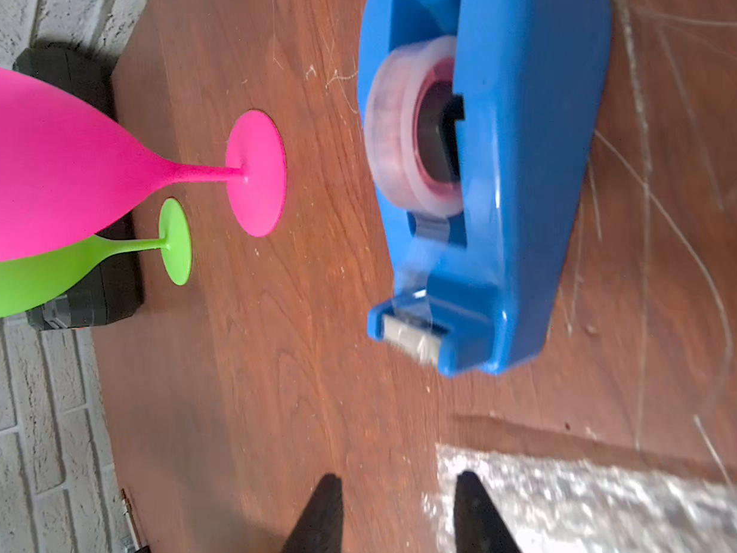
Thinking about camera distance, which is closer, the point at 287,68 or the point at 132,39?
the point at 287,68

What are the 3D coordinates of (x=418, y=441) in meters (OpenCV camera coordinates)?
(0.024, 0.073, 0.190)

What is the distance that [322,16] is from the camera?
7.84 inches

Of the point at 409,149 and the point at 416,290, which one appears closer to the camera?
the point at 409,149

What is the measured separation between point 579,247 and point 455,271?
4.1 cm

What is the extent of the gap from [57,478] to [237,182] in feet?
2.440

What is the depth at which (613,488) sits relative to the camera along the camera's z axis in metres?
0.126

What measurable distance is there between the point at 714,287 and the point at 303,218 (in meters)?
0.189

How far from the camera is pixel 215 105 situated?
0.972ft

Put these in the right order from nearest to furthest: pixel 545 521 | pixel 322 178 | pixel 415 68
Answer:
1. pixel 415 68
2. pixel 545 521
3. pixel 322 178

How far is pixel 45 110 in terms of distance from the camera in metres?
0.182

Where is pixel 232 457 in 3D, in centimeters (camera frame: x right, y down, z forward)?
(-11.5, 14.4, 35.8)

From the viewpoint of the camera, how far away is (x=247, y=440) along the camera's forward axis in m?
0.331

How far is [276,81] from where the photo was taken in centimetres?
23.6

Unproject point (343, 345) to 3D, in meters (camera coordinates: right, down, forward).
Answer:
(-0.013, 0.035, 0.222)

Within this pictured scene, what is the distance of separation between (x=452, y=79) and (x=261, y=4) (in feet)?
0.627

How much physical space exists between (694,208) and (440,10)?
0.280 feet

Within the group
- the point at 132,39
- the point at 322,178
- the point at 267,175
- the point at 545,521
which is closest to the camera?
the point at 545,521

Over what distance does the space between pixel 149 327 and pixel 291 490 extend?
289 millimetres

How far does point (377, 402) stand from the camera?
0.208 meters

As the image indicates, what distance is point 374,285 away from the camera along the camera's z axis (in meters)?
0.198

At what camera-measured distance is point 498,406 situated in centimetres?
15.5

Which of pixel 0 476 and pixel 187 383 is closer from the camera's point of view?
pixel 187 383
